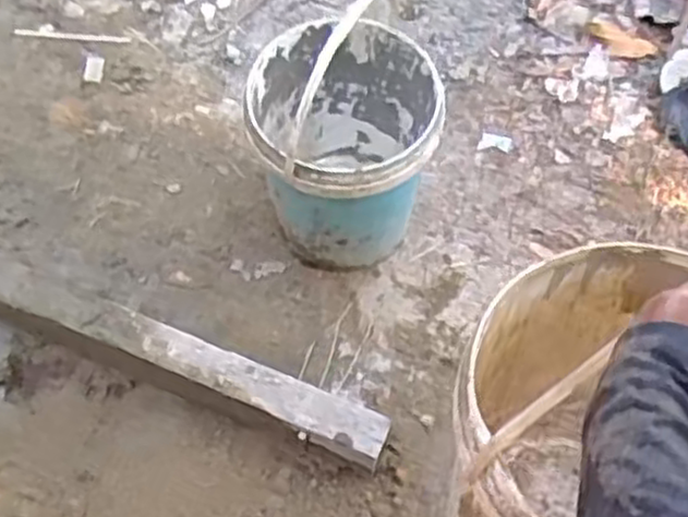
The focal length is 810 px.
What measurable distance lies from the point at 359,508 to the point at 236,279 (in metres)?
0.47

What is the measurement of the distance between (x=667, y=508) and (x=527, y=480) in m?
0.62

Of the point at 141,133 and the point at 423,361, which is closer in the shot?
the point at 423,361

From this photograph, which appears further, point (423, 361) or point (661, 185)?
point (661, 185)

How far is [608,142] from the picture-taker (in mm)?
1662

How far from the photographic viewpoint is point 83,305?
132.3cm

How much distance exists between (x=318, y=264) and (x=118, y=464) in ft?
1.64

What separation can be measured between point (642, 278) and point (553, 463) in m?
0.32

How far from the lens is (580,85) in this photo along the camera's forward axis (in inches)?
67.09

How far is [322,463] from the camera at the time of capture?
51.65 inches

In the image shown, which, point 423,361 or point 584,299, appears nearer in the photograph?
point 584,299

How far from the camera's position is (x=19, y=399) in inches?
54.04

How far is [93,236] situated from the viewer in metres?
1.52

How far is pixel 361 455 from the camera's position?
1.25m

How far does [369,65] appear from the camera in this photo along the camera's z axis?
1.39 meters

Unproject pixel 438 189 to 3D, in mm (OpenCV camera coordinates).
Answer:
(186, -136, 1608)

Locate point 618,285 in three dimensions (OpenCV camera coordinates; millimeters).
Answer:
(261, 26, 782)

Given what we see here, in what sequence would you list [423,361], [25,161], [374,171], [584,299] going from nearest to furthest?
[584,299] < [374,171] < [423,361] < [25,161]

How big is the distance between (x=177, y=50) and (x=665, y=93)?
103.4 cm

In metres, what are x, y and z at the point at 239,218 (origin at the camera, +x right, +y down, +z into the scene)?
(-0.200, -0.076, 1.553)

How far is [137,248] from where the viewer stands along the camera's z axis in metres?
1.52

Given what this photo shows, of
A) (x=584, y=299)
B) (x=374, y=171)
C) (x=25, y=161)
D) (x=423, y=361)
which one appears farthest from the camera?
(x=25, y=161)

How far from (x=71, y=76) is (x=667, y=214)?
4.109 ft
